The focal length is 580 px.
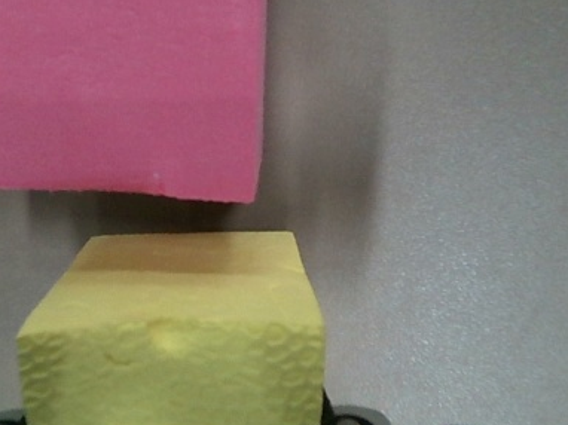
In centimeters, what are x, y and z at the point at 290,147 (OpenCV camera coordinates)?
(0.2, -2.0, 17.6)

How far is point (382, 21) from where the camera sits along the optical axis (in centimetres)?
16.6

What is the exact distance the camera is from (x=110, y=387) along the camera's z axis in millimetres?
109

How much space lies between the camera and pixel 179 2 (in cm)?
10.7

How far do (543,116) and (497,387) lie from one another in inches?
3.36

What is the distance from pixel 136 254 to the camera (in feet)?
0.481

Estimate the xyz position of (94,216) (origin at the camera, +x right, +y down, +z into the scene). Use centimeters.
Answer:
(-5.9, 0.1, 17.6)

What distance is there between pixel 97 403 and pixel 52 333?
0.016 metres

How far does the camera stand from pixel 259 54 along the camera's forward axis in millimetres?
112

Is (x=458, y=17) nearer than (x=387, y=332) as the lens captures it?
Yes

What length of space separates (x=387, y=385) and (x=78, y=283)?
4.38 inches

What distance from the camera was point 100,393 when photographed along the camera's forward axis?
0.109m

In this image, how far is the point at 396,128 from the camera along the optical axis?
173mm

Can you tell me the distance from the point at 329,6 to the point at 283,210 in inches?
2.46

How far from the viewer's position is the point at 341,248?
18.3cm

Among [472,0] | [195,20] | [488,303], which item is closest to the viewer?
[195,20]

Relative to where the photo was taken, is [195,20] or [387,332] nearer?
[195,20]

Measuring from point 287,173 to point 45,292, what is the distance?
8.8 cm

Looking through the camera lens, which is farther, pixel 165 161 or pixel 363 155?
pixel 363 155

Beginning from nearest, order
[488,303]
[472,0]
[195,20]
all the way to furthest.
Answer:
1. [195,20]
2. [472,0]
3. [488,303]

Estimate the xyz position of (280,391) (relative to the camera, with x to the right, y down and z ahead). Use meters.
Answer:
(-0.001, 0.034, 0.112)

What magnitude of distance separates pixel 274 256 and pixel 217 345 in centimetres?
4.3

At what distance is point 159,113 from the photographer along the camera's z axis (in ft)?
0.366
